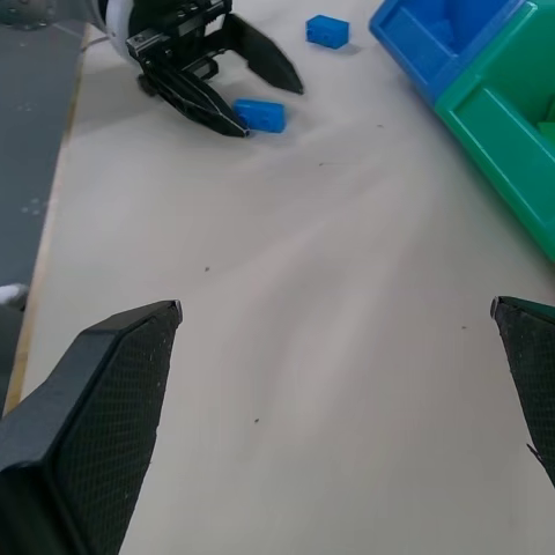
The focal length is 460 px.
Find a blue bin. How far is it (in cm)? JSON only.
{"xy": [433, 37], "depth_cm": 28.2}
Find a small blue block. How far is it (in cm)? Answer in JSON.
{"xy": [327, 31], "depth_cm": 36.6}
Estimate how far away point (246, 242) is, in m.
0.229
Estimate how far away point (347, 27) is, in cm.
37.3
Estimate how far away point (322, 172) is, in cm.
26.8
